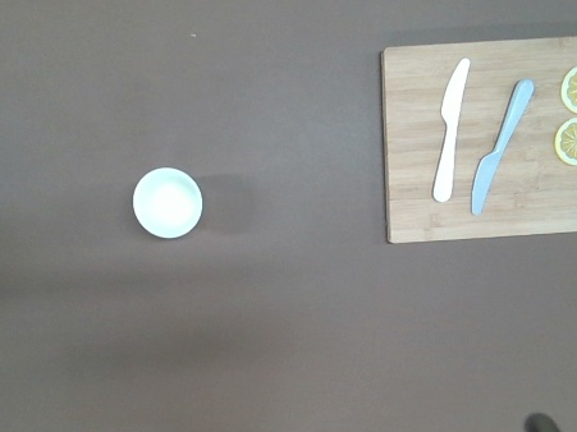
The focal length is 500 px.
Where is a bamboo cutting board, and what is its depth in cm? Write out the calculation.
Pixel: (540, 194)
Opposite edges: (514, 40), (524, 234)
Span in the image = sqrt((524 - 514)^2 + (234 - 40)^2) = 194 px
Real span ≈ 23.9 cm
Depth = focal length * real span / span in the image = 500 * 23.9 / 194 = 61.6 cm
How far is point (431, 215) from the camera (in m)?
0.626
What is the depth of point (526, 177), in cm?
62.3
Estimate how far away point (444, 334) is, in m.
0.660
